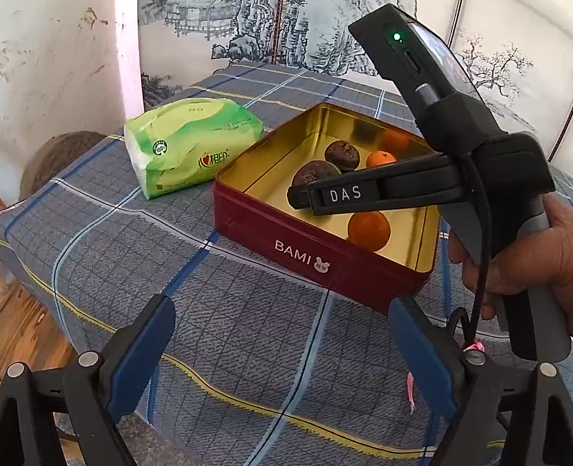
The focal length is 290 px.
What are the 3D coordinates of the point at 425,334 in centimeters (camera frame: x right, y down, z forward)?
(4.4, 3.3, 8.1)

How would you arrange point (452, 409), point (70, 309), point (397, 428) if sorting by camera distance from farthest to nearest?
1. point (70, 309)
2. point (397, 428)
3. point (452, 409)

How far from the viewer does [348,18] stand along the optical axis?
62.4 cm

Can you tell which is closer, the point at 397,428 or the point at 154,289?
the point at 397,428

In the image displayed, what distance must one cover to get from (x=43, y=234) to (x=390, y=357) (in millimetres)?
309

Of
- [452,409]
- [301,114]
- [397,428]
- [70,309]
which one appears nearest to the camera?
[452,409]

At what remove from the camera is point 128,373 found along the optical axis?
0.220 feet

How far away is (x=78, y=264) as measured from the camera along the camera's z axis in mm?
190

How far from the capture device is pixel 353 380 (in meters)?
0.166

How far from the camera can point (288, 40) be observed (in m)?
0.702

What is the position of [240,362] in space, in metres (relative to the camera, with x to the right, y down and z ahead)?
(-0.028, 0.081, 0.166)

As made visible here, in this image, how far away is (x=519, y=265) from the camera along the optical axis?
0.312ft

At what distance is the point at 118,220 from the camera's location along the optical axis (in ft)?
0.750

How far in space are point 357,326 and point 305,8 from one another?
80.1cm

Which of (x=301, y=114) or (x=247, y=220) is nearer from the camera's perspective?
(x=247, y=220)

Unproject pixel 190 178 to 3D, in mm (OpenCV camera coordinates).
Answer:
(-90, -51, 260)

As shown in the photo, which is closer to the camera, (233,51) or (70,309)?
(70,309)

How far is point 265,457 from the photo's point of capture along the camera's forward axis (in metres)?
0.132

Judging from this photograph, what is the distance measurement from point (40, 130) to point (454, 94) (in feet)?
3.170

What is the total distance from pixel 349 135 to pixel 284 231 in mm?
237

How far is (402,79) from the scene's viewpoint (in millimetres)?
109

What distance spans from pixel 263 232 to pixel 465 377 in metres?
0.170

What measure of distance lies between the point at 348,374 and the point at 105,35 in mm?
1103
